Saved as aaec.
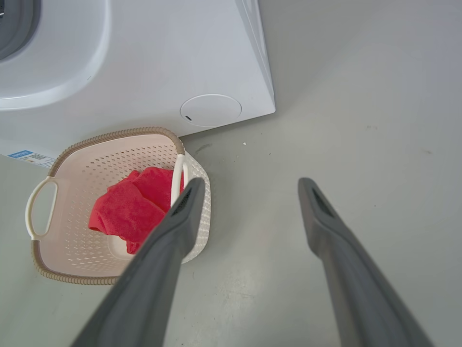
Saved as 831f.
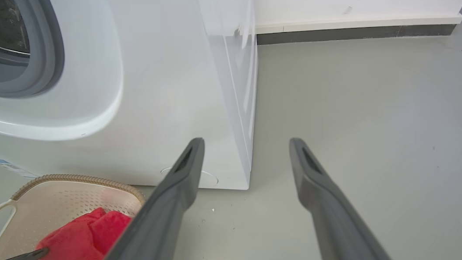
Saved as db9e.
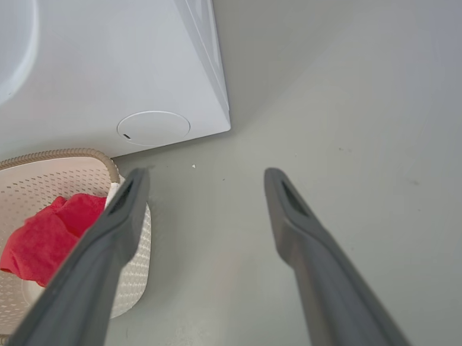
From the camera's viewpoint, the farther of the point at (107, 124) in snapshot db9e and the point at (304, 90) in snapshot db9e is the point at (304, 90) in snapshot db9e.
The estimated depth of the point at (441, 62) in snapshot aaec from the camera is 16.3 inches.
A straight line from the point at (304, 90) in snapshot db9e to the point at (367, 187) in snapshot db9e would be 7.9 inches long.
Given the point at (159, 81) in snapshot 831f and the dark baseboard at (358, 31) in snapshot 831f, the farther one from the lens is the dark baseboard at (358, 31) in snapshot 831f.
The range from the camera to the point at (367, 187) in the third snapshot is 18.0 inches.
